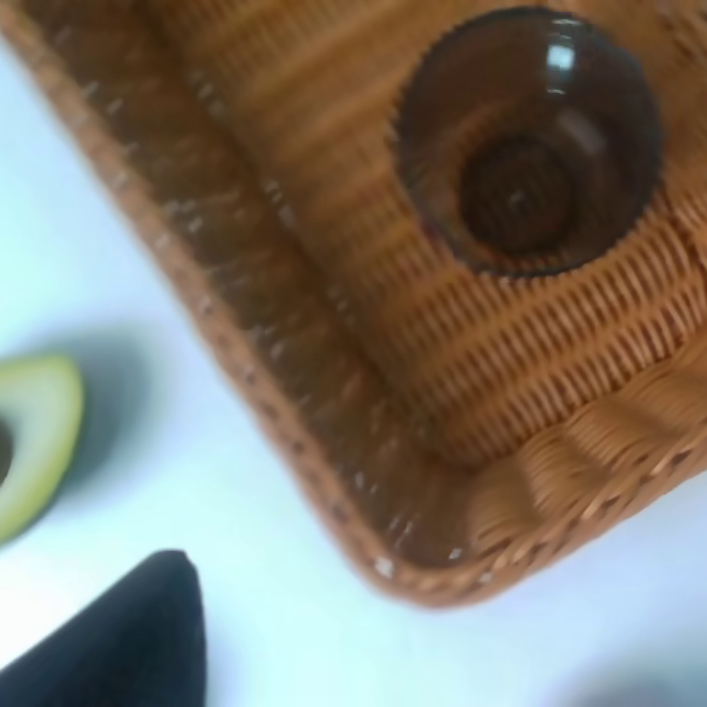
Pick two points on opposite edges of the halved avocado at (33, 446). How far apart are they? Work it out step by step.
Actual size ≈ 5.8 cm
Endpoints: (33, 360), (33, 519)
Size in pixels = 519 - 360 = 159 px
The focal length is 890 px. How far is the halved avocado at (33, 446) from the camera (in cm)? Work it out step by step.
Depth = focal length · actual size / size in pixels = 890 · 5.8 / 159 = 32.5 cm
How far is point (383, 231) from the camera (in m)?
0.34
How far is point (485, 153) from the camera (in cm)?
33.5
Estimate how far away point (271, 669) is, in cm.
35.4
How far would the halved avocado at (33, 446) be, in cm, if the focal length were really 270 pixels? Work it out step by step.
Depth = focal length · actual size / size in pixels = 270 · 5.8 / 159 = 9.8 cm
